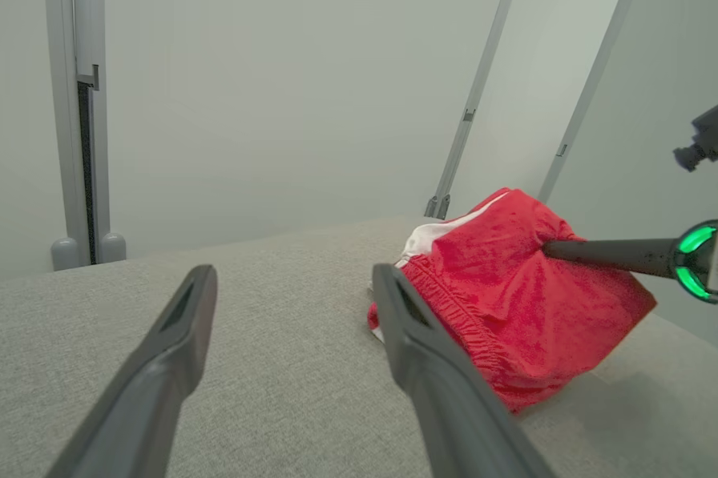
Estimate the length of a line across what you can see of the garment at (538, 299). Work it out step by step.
Actual size ≈ 13.0 cm
Edges: (470, 212), (592, 367)
Apparent size = √((592 − 470)² + (367 − 212)²) = 197 px
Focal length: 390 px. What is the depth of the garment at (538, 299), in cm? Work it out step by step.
Depth = focal length × actual size / apparent size = 390 × 13.0 / 197 = 25.7 cm
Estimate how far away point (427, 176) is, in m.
1.17
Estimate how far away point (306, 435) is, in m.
0.21
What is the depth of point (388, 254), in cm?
45.1
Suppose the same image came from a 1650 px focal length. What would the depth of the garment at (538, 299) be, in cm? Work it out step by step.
Depth = focal length × actual size / apparent size = 1650 × 13.0 / 197 = 108.9 cm
